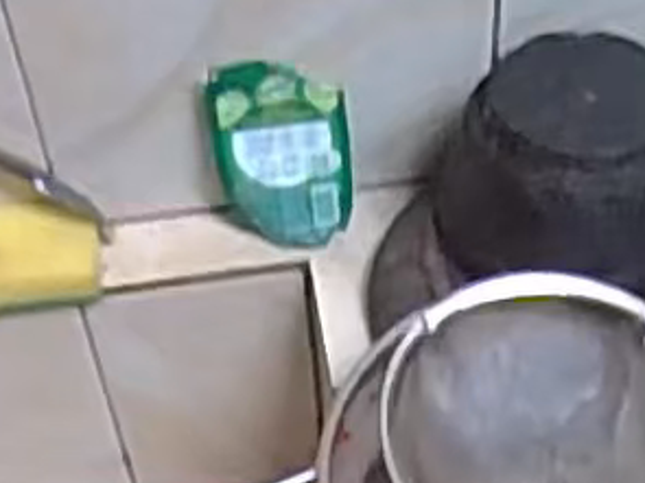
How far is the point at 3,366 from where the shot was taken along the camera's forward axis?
3.290ft

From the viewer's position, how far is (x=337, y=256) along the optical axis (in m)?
0.920

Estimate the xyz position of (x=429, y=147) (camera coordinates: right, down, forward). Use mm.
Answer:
(72, -63, 912)

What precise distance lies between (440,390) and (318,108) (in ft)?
0.845

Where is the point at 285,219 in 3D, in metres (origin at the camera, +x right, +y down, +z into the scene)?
(-0.025, -0.015, 0.920)

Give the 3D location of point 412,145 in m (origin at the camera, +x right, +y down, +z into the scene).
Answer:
(0.060, -0.065, 0.912)

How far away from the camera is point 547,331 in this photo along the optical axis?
2.306 ft

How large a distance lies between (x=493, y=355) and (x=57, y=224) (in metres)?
0.352

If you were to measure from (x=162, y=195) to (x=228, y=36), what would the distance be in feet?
0.458

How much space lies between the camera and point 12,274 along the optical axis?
0.921 meters

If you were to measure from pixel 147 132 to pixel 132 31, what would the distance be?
84mm

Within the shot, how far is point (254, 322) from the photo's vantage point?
0.952m

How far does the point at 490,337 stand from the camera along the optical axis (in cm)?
70.2

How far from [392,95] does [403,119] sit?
0.020 metres

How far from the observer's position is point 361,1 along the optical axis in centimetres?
84.3

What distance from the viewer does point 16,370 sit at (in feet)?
3.321

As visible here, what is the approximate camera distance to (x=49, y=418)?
1068mm

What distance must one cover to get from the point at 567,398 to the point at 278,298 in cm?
29.6
